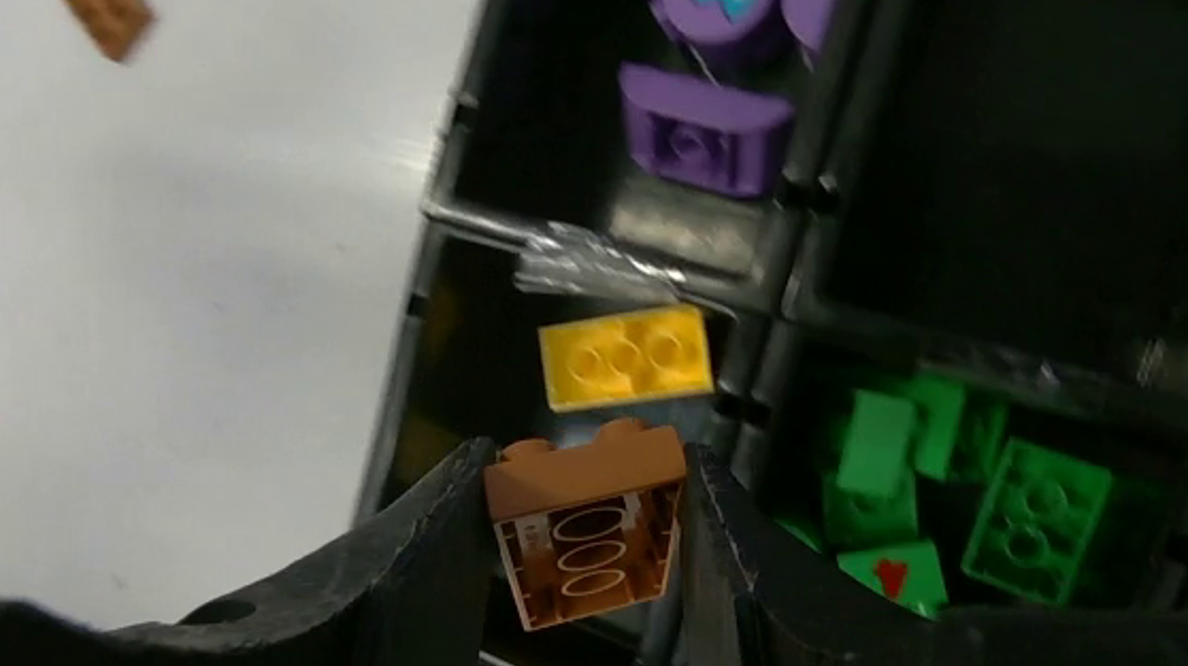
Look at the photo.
[request] Given a maximum jaw aperture of 18 millimetres, is the yellow brick at 627,358 narrow enough to be grasped between the jaws?
A: No
B: Yes
[reply] A
[request] For moving the yellow brick at 627,358 to the orange brick at 586,550, state the direction in the image: up or down.
A: down
B: up
[reply] A
[request] Seen from the camera, does the orange brick at 586,550 appear farther or closer than the yellow brick at 627,358?
A: closer
B: farther
[reply] A
